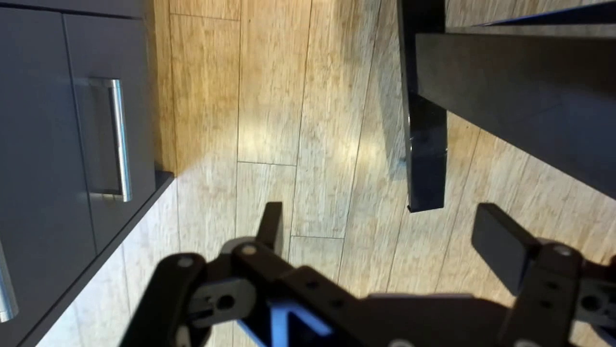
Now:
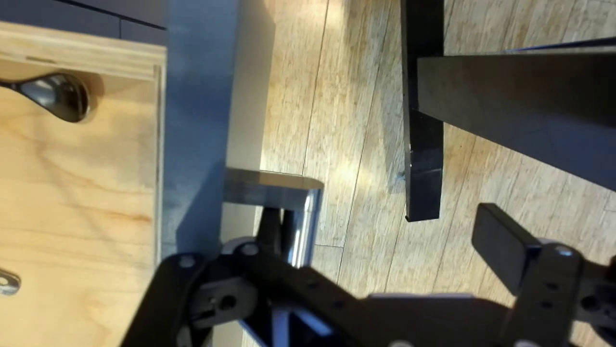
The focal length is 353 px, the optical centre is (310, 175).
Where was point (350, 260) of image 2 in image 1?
[352, 251]
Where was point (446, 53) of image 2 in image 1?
[449, 25]
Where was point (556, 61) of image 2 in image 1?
[583, 44]
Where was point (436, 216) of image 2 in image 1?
[440, 203]
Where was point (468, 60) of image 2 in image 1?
[472, 38]
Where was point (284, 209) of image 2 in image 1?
moved
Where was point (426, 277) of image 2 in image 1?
[431, 266]
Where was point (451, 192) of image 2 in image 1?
[457, 177]
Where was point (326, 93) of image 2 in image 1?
[317, 76]
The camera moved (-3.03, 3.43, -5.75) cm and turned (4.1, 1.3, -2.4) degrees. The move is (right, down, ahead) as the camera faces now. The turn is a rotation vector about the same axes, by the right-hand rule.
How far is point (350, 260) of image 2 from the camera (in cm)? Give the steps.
Match in image 1: (352, 251)
Lens distortion: small
Corrected for the turn = (352, 251) rotated by (-4.1, -1.3, 2.4) degrees = (341, 279)
Parallax in y = 279 − 260 = 19 px
Pixels from centre = 279 − 175 = 104 px
Depth = (focal length × move down − pixels from centre × move ahead) ÷ parallax = (353 × 3.43 − 104 × (-5.75)) ÷ 19 = (1210.79 − (-598)) ÷ 19 = 1808.79 ÷ 19 = 95.2 cm
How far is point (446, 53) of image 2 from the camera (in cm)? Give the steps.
Match in image 1: (449, 25)
Lens distortion: small
Corrected for the turn = (449, 25) rotated by (-4.1, -1.3, 2.4) degrees = (442, 61)
Parallax in y = 61 − 53 = 8 px, too small to triangulate
Depth ≈ 82.0 cm
